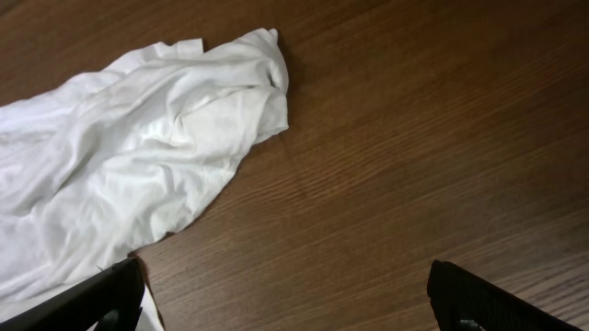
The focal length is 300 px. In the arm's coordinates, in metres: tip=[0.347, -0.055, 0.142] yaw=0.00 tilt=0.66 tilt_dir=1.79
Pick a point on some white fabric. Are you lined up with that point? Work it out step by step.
White fabric: pixel (125, 145)
Going straight down, the gripper lands at: (323, 247)
Gap right in the image ≈ -0.195 m
Gap up in the image ≈ 0.093 m
Image right, in the arm's axes = (cos(yaw), sin(yaw)) = (cos(0.00), sin(0.00)) = (1.000, 0.000)
Image up, in the arm's axes = (-sin(yaw), cos(yaw)) = (0.000, 1.000)
Move = gap right × image right + gap up × image up = -0.195 × (1.000, 0.000) + 0.093 × (0.000, 1.000) = (-0.195, 0.093) m
Goal = tip + move = (0.347, -0.055) + (-0.195, 0.093) = (0.152, 0.038) m
Distance to move = √((-0.195)² + 0.093²) = 0.216 m
Lined up (within 0.02 m)? 0.216 ≥ 0.02, so no
